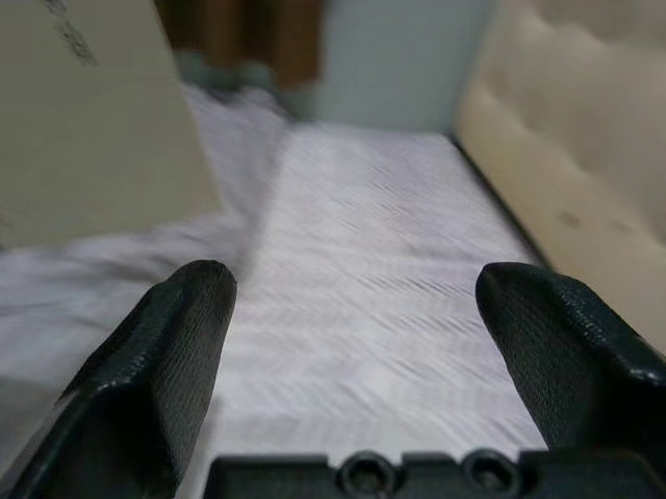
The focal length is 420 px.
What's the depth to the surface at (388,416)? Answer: 393 millimeters
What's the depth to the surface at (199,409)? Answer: 78 millimeters
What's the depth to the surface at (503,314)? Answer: 92 millimeters
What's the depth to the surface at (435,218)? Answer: 712 millimeters
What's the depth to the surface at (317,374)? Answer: 418 millimeters
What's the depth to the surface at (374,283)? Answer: 548 millimeters
